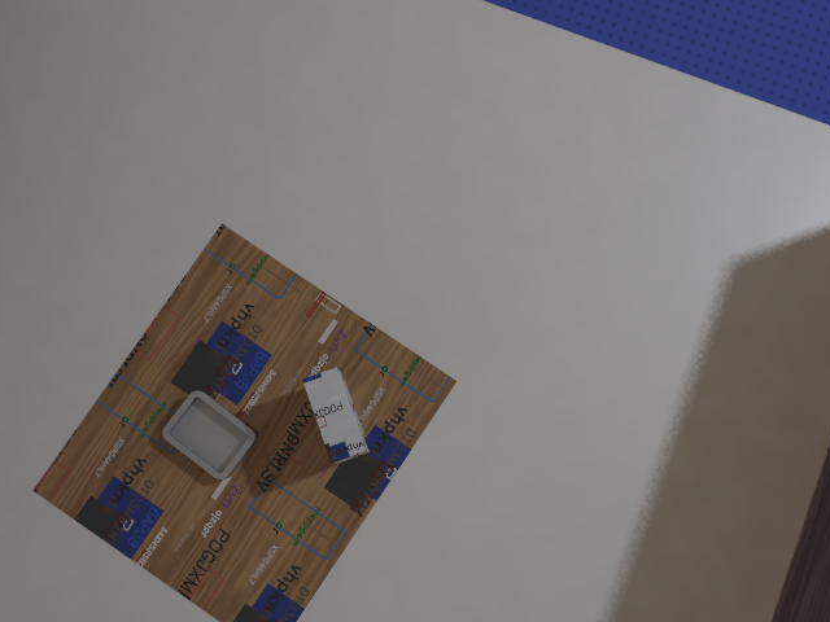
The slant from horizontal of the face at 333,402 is 0°.
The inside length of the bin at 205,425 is 0.06 m.
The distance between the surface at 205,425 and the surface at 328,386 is 0.16 m.
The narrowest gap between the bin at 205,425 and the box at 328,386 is 0.06 m.
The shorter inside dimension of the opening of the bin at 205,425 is 0.05 m.
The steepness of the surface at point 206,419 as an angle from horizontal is 0°.
